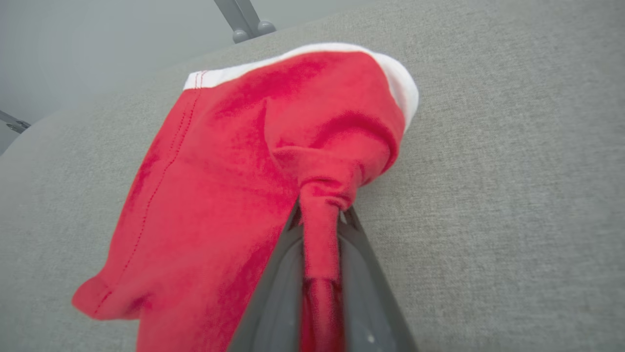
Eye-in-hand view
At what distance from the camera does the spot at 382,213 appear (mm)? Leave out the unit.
135
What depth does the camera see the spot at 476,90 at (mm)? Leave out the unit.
154
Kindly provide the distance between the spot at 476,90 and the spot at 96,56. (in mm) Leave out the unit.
878
